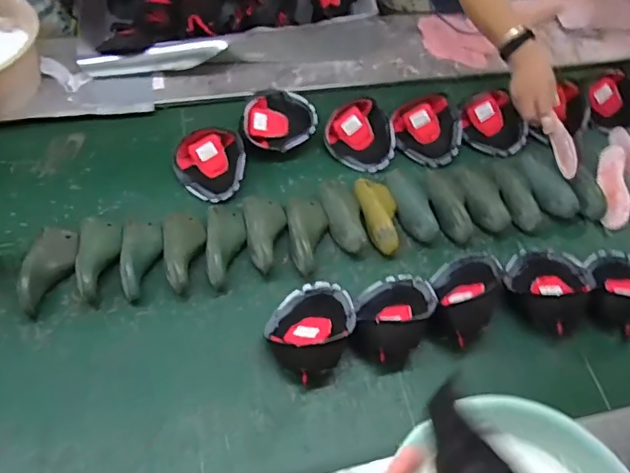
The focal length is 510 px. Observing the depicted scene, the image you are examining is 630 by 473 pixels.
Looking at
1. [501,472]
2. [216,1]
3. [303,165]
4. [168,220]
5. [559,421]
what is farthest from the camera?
[216,1]

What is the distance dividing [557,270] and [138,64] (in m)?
0.927

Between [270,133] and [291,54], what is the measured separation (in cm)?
22.0

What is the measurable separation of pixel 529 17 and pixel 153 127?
3.096 feet

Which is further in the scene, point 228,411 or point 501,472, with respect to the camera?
point 228,411

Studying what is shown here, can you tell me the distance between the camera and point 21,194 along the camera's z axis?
0.948 m

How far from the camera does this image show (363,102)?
102.6cm

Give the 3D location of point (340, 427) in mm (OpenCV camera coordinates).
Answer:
(37, 277, 742)

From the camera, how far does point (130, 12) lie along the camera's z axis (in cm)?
122.5

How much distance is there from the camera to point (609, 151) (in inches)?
40.02

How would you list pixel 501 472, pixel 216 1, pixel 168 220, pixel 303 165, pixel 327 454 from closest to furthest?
pixel 501 472 → pixel 327 454 → pixel 168 220 → pixel 303 165 → pixel 216 1

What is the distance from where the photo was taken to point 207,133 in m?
0.975

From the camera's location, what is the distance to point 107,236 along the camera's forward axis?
867mm

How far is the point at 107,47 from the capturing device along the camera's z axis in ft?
3.499

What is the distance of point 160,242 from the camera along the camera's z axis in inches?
34.15

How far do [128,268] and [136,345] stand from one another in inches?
5.01

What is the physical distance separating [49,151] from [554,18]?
47.93 inches

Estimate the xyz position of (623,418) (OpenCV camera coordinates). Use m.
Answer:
(0.460, 0.273, 0.764)

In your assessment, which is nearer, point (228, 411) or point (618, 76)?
point (228, 411)

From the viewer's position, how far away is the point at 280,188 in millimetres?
988

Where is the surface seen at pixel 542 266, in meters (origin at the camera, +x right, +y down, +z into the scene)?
(0.403, 0.053, 0.906)

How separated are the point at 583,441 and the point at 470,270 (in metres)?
0.313
